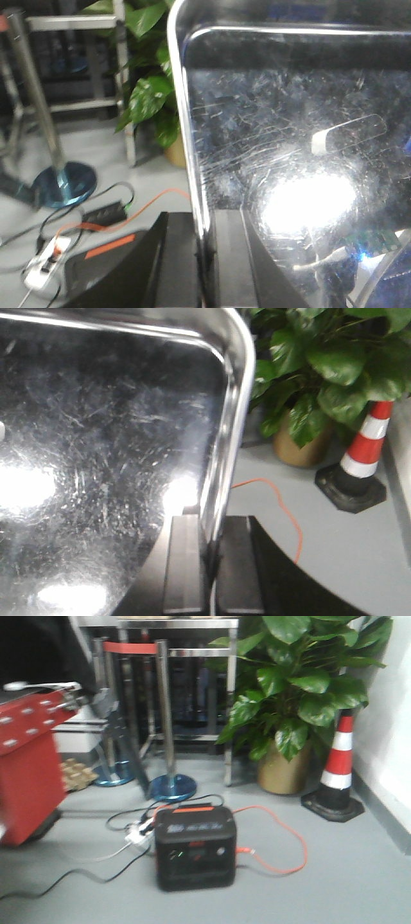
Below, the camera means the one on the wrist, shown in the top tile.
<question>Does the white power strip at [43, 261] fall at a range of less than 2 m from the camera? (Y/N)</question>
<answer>Y</answer>
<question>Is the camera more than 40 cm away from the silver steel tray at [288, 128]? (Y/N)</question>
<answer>N</answer>
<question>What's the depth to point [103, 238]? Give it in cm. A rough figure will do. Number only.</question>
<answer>127</answer>
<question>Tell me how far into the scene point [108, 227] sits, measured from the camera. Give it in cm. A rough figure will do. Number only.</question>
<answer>129</answer>
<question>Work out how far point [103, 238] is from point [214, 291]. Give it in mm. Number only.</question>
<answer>1296</answer>
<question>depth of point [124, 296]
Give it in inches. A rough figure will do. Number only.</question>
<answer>3</answer>
